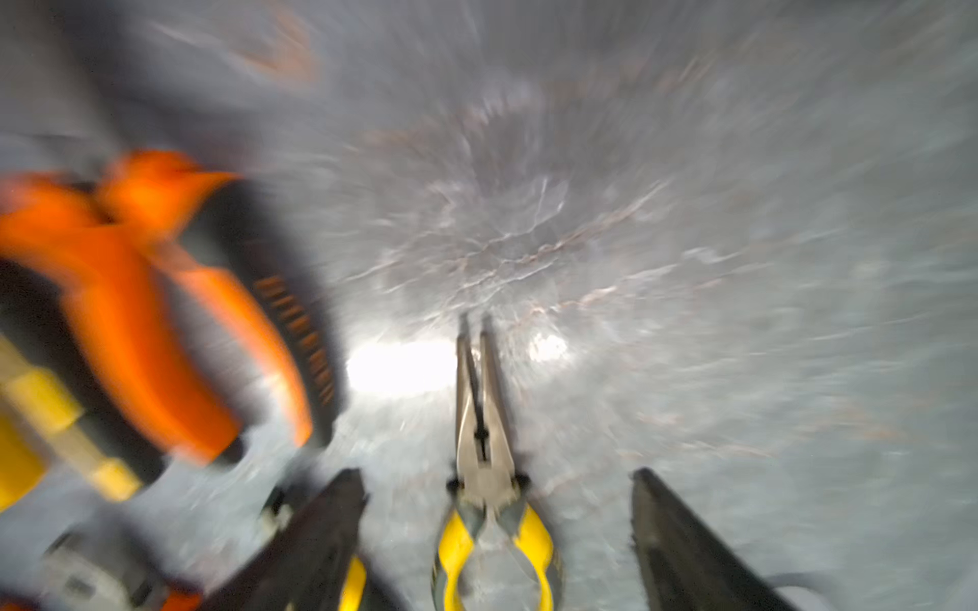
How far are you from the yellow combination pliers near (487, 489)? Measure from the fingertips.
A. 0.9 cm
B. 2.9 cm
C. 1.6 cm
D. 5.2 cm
D
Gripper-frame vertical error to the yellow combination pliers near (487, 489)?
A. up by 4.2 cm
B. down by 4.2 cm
B
